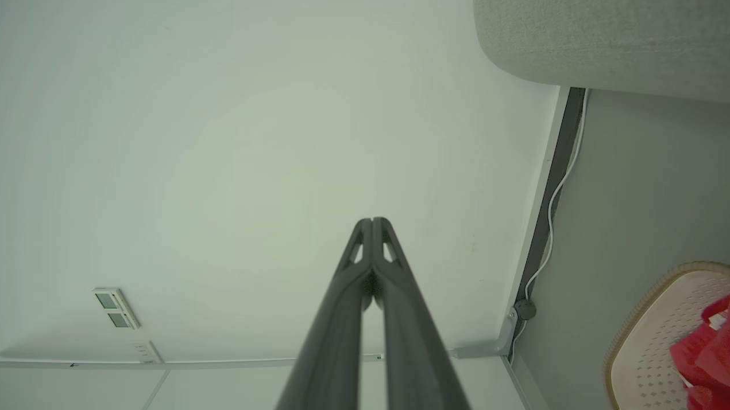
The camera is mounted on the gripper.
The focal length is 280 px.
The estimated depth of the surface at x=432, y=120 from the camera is 59.3 cm.
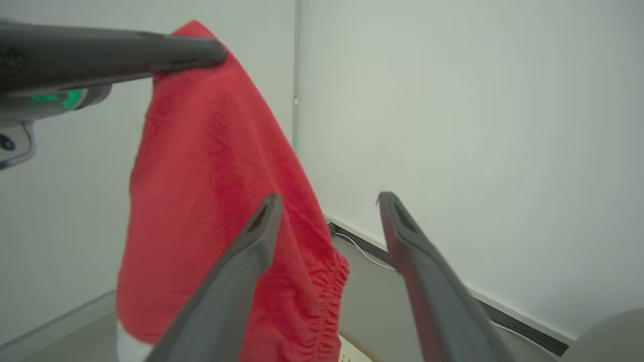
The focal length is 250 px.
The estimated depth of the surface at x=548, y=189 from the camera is 47.2 cm.
